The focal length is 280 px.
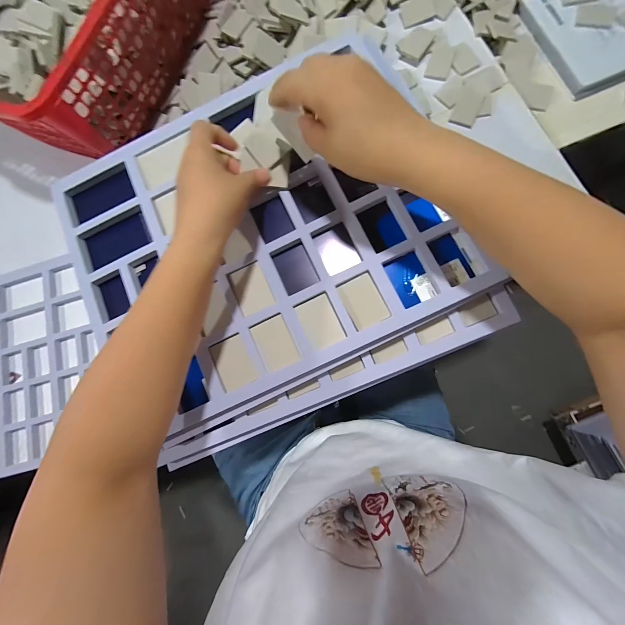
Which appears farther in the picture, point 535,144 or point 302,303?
point 535,144

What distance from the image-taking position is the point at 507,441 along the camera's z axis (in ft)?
3.123

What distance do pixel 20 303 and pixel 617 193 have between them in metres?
1.903

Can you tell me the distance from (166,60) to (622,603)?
826mm

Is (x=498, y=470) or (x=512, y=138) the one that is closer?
(x=498, y=470)

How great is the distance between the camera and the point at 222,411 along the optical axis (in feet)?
0.984

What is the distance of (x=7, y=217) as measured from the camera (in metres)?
1.048

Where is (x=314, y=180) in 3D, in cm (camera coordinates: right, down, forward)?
(0.3, -15.4, 33.1)

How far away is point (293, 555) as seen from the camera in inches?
7.85

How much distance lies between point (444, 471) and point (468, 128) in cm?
52.1

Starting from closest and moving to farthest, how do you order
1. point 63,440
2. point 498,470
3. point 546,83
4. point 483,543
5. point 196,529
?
point 483,543
point 63,440
point 498,470
point 546,83
point 196,529

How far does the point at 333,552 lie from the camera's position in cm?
19.9

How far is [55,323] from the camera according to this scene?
0.511 metres

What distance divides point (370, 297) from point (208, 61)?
1.847 feet

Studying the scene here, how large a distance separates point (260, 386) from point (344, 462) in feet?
0.413

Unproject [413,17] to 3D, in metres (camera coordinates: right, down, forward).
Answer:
(0.185, -0.541, 0.522)

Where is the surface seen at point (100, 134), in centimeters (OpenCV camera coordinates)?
(-34.3, -28.8, 46.1)

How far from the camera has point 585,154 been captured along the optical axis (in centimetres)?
91.5

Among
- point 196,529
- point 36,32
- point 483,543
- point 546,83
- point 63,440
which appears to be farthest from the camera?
point 196,529

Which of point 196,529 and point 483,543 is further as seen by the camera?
point 196,529

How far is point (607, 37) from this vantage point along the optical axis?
48.1 cm

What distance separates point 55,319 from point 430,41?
829 millimetres

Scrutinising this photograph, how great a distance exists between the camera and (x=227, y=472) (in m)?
0.495
